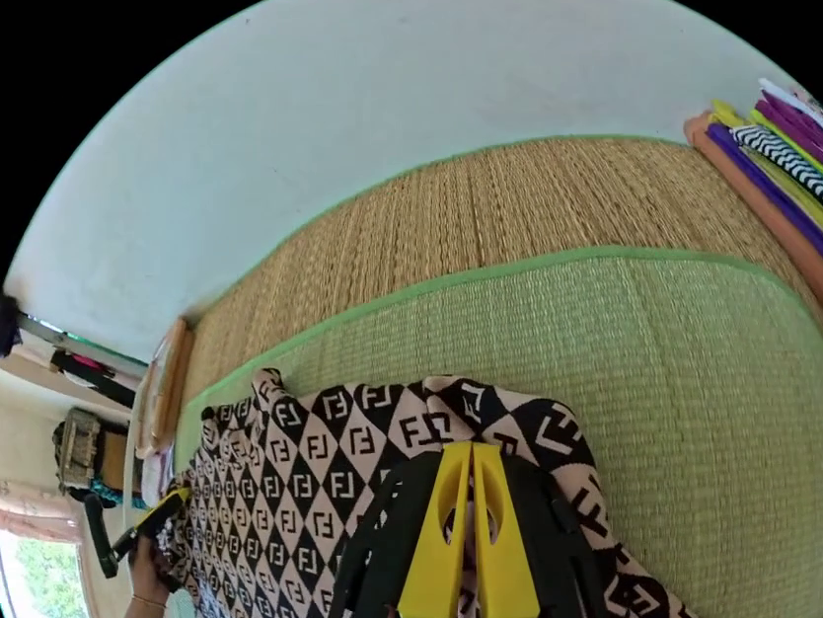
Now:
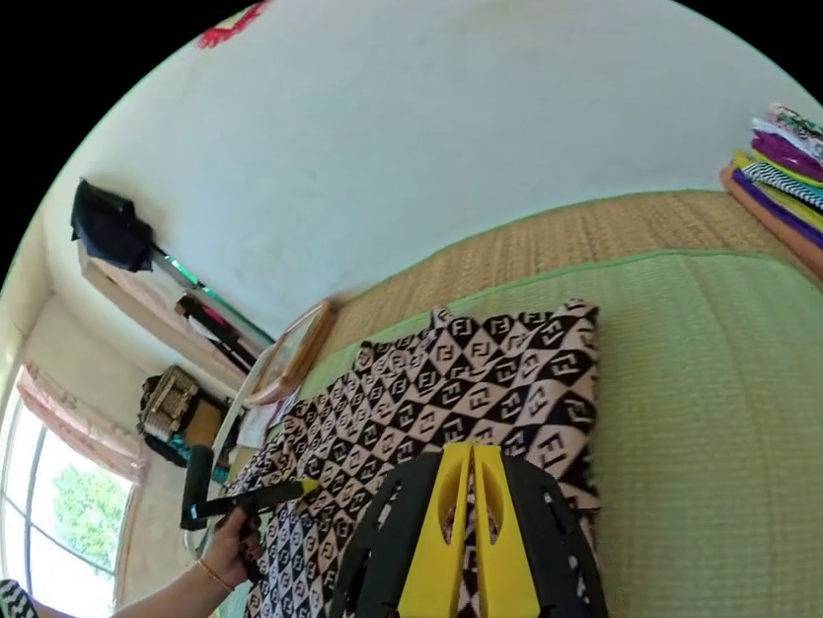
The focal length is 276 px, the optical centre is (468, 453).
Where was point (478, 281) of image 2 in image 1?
[318, 301]
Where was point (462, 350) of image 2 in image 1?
[296, 447]
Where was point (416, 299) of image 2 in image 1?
[256, 325]
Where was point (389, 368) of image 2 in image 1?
[233, 454]
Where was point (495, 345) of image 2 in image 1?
[334, 441]
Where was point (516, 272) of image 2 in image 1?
[364, 286]
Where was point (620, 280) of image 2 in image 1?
[515, 311]
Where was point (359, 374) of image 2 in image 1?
[210, 453]
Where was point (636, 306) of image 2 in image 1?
[539, 375]
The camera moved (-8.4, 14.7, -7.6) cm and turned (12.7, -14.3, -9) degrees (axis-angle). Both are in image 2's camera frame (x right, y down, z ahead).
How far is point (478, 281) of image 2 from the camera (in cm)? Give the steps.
Match in image 1: (318, 301)
Lens distortion: too large to triangulate
Depth by eye ≈ 38.3 cm
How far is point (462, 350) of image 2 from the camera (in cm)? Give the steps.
Match in image 1: (296, 447)
Lens distortion: too large to triangulate
Depth by eye ≈ 31.4 cm
